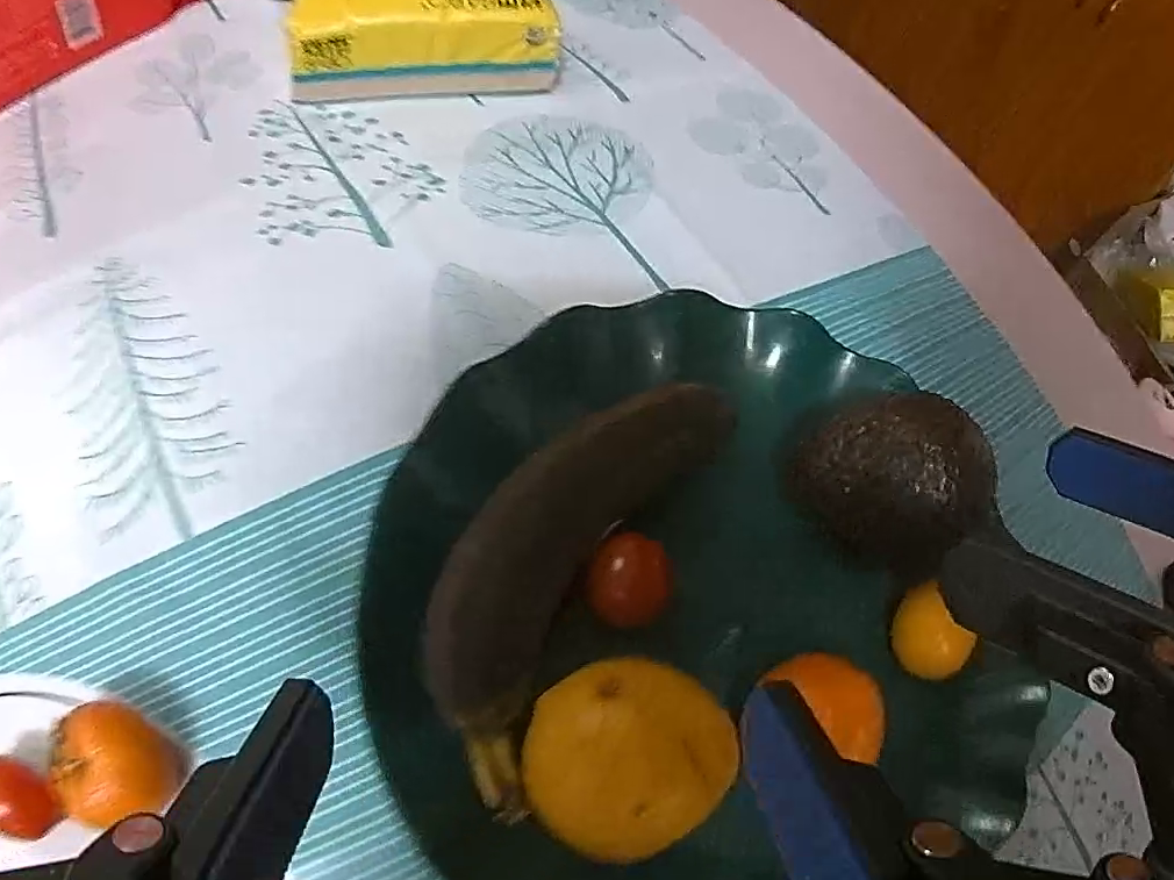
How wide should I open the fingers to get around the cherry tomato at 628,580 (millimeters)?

About 25 millimeters.

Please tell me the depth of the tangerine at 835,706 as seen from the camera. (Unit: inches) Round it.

7 inches from the camera.

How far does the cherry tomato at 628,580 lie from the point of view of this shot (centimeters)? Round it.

20 centimeters, roughly.

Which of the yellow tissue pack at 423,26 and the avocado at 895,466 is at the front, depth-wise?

It's the avocado.

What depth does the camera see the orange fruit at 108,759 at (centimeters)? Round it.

Somewhere near 16 centimeters.

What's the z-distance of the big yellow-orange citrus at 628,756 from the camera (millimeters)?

It's 160 millimeters away.

